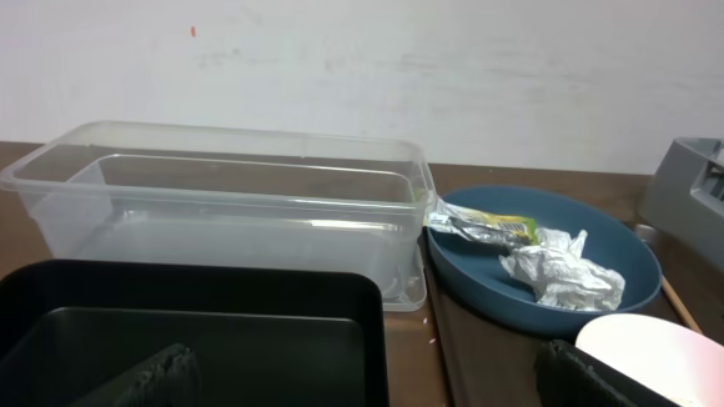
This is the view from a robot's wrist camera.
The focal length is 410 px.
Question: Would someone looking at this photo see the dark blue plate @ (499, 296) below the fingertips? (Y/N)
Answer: N

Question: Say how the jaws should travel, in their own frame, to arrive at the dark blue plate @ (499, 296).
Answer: right 10.1 centimetres, down 11.3 centimetres, forward 17.7 centimetres

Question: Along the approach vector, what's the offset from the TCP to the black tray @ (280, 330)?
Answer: ~17.3 centimetres

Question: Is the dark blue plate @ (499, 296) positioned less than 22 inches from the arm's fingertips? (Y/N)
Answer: Y

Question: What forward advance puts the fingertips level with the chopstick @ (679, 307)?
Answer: ~21.8 centimetres

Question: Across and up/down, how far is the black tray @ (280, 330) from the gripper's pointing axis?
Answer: left 6.6 centimetres, down 14.3 centimetres

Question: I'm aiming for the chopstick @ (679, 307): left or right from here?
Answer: right

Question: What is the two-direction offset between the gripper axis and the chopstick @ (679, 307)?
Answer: right 28.2 centimetres, down 15.6 centimetres

